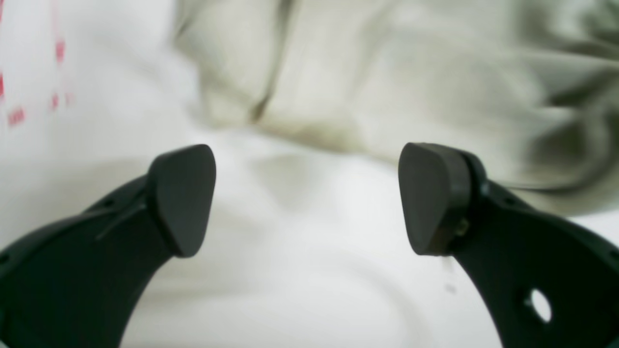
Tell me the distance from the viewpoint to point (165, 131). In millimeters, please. 187mm
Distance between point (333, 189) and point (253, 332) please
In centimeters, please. 12cm
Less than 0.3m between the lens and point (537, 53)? yes
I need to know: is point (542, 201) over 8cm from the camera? yes
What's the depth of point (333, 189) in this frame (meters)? 0.17m
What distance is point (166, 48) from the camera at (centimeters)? 18cm
